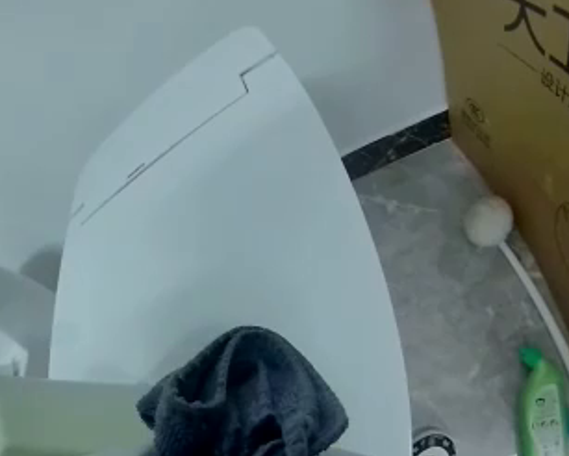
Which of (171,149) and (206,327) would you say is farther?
(171,149)

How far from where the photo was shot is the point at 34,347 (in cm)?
51.0

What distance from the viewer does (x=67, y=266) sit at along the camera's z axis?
32.3 centimetres

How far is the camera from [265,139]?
236 mm

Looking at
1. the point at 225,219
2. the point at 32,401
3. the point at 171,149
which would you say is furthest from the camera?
the point at 171,149

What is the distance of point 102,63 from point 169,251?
467 millimetres

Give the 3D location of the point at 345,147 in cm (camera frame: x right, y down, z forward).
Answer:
(15.8, -20.7, 73.7)

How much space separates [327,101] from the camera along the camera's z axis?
0.631 m

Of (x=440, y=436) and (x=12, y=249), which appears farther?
(x=12, y=249)

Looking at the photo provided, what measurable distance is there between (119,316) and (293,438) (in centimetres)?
22.3

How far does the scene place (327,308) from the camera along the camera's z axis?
14.3 centimetres

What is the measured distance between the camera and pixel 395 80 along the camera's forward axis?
614mm

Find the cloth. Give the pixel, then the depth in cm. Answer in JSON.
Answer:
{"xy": [241, 418], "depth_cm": 7.1}

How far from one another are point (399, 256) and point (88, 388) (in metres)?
0.646

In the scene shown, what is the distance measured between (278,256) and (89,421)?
146mm

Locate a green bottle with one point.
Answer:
(542, 410)

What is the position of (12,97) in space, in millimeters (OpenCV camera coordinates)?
(-528, -314, 404)

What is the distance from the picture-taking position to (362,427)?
0.106 m

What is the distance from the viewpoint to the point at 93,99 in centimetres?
48.4
